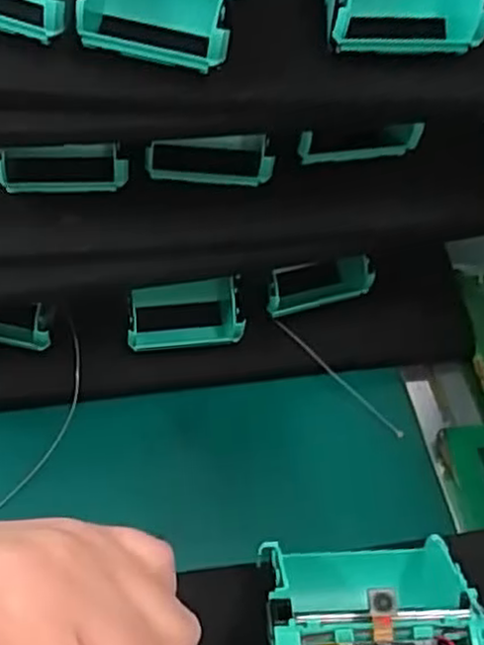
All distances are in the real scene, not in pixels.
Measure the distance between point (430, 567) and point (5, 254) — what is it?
0.261 metres

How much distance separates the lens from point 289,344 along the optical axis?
18.06 inches

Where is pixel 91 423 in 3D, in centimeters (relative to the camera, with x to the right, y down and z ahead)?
(-9.4, 6.4, 42.3)

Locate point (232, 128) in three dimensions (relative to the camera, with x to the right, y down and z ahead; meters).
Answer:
(-0.008, -0.093, 0.364)

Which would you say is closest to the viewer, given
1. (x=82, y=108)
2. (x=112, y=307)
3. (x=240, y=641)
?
(x=240, y=641)

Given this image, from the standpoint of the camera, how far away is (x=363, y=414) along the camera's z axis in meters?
0.448

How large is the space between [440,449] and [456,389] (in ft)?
0.230

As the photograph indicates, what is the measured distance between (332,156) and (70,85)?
6.11 inches

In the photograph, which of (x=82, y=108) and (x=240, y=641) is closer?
(x=240, y=641)

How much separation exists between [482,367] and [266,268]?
159 mm

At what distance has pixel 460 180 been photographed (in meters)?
0.427

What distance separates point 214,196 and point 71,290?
9.7 centimetres

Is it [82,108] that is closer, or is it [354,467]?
[82,108]

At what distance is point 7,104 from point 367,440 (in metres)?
0.279

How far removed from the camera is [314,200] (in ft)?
1.390

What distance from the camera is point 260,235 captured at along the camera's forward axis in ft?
1.345

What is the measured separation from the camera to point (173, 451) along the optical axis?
42.9 cm

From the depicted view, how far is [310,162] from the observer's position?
0.422 meters

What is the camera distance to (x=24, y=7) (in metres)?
0.361

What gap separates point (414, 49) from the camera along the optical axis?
36.6cm

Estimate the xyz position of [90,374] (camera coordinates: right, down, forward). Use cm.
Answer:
(-9.5, 3.3, 42.4)

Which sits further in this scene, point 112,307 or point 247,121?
point 112,307

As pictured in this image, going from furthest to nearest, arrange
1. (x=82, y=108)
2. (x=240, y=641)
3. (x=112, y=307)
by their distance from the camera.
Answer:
(x=112, y=307) → (x=82, y=108) → (x=240, y=641)
